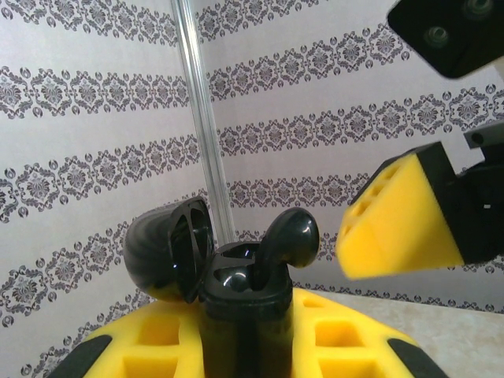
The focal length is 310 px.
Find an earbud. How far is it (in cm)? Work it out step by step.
Pixel: (291, 240)
Edges: (255, 258), (317, 227)
Span in the image = sqrt((317 - 255)^2 + (258 - 227)^2) = 69 px
True span ≈ 1.7 cm
Depth = focal length * true span / span in the image = 310 * 1.7 / 69 = 7.6 cm
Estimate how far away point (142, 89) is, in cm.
62.3
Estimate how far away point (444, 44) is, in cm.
11.7
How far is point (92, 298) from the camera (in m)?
0.515
